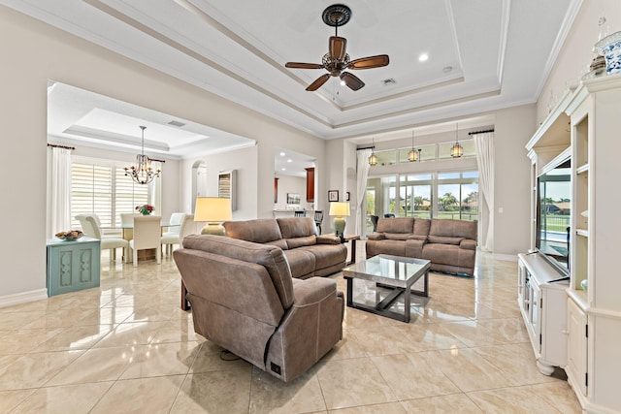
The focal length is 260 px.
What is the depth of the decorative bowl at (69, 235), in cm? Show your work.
Opposite edges: (55, 237), (82, 232)
Actual size ≈ 36.6 cm
Apparent size = sqrt((82 - 55)^2 + (237 - 232)^2) = 27 px
Depth = focal length * actual size / apparent size = 260 * 36.6 / 27 = 352.4 cm
